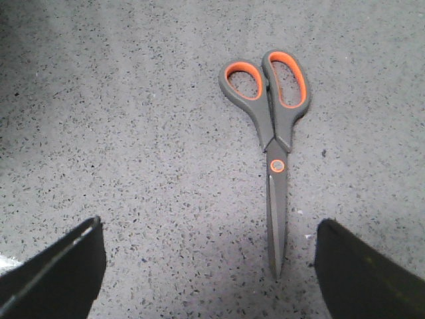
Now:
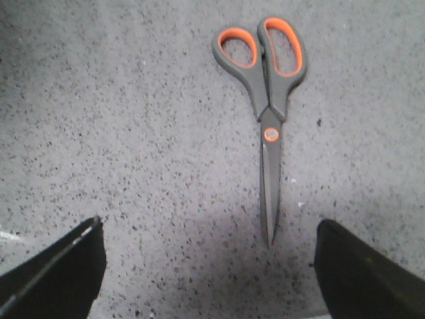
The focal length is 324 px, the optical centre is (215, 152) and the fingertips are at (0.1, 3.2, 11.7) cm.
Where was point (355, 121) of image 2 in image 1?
[359, 152]
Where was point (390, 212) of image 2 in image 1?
[397, 244]
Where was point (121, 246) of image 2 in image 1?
[131, 279]
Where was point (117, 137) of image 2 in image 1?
[127, 168]
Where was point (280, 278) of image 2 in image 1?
[289, 314]
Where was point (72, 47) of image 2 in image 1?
[85, 81]
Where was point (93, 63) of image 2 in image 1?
[105, 96]
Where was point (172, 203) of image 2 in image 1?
[181, 234]
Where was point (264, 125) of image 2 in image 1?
[270, 156]
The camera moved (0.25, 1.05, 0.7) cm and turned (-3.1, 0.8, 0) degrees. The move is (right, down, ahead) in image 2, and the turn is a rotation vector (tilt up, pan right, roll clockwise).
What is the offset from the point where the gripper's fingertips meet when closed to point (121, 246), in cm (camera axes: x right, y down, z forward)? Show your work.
Same point in image 1: (131, 279)
Lens distortion: small, but the shift is too small to rely on once the turn is undone
Depth by eye ≈ 21.3 cm
Right of the camera = (x − centre x) × depth ÷ focal length = (121 − 215) × 21.3 ÷ 324 = -6.2 cm
Down from the camera = (y − centre y) × depth ÷ focal length = (246 − 152) × 21.3 ÷ 324 = 6.2 cm
From the fingertips = (right, down, depth) − fingertips = (-6.2, 6.2, 21.3) − (0.1, 3.2, 11.7) = (-6.3, 3.0, 9.6) cm
Would the fingertips close on that exact spot? no
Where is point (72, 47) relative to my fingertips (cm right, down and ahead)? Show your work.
Same point in image 1: (85, 81)
Lens distortion: small
Without the rotation = (85, 81) rotated by (3.1, -0.8, 0) degrees = (78, 62)
Parallax in y = 62 − 47 = 15 px
Pixels from centre = 62 − 152 = -90 px
Depth = (focal length × move down − pixels from centre × move ahead) ÷ parallax = (324 × 1.05 − (-90) × 0.7) ÷ 15 = (340.2 − (-63)) ÷ 15 = 403.2 ÷ 15 = 26.9 cm
Right of the camera ≈ -11.7 cm
Down from the camera ≈ -8.6 cm
From the fingertips = (right, down, depth) − fingertips = (-11.7, -8.6, 26.9) − (0.1, 3.2, 11.7) = (-11.8, -11.8, 15.2) cm
Would the fingertips close on that exact spot? no
